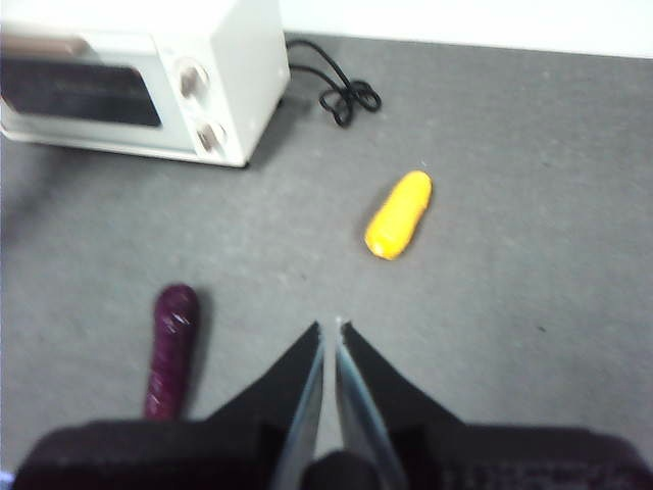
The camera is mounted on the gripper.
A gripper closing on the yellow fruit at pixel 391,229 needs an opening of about 4.3 cm.
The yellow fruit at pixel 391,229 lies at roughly 49.3 cm from the camera.
